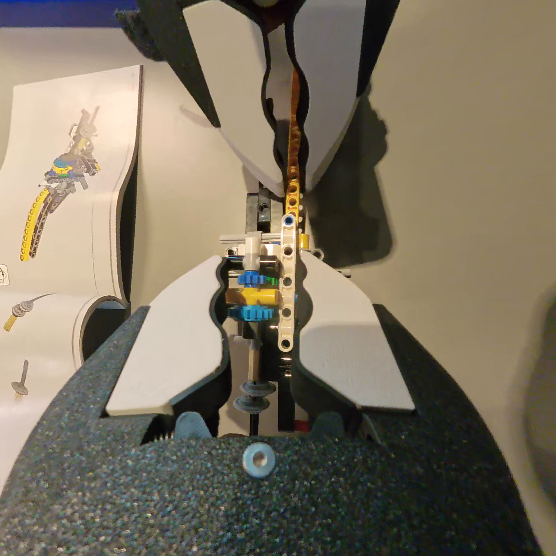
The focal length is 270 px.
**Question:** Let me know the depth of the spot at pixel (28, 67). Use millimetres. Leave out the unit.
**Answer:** 225

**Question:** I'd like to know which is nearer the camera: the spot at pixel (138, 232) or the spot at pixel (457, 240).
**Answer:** spot at pixel (457, 240)

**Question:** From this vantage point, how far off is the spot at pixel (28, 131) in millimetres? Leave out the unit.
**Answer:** 217

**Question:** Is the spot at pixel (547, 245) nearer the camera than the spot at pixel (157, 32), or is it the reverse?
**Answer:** spot at pixel (157, 32)

